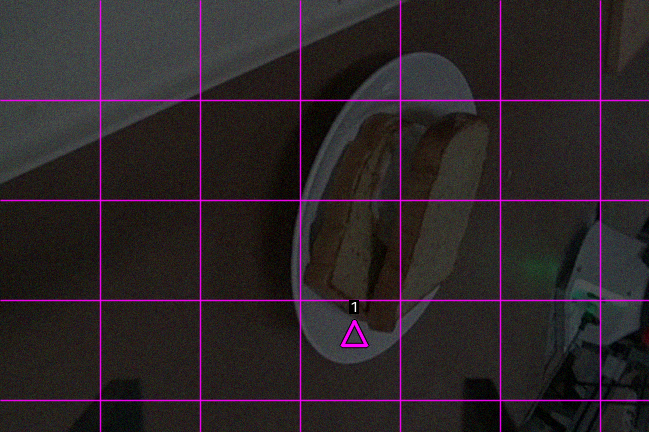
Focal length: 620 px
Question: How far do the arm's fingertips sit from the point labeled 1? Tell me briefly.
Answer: The point labeled 1 lies roughly 28.9 cm from the fingertips.

